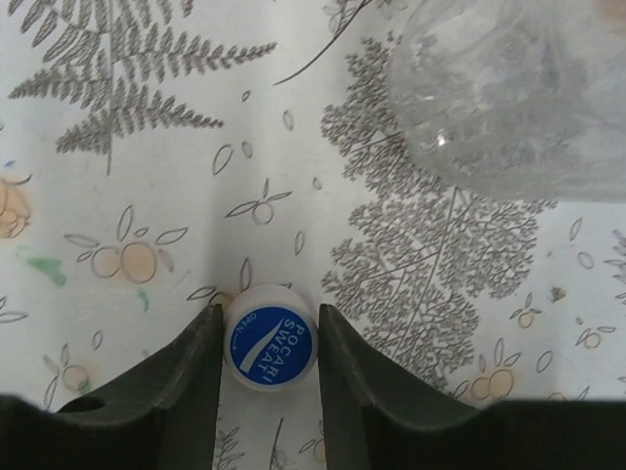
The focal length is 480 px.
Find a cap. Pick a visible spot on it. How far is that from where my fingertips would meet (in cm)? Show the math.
Where the fingertips would meet: at (271, 316), depth: about 14.9 cm
Cap: at (271, 340), depth: about 13.6 cm
Forward = object depth - fingertip depth = 13.6 - 14.9 = -1.3 cm
Right of the fingertips: about 0.0 cm
Down from the fingertips: about 0.5 cm
Straight-line distance = sqrt(forward^2 + right^2 + down^2) = sqrt((-1.3)^2 + 0.0^2 + 0.5^2) = 1.4 cm
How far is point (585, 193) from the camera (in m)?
0.162
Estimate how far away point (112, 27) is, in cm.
13.7
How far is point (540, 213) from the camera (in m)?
0.161
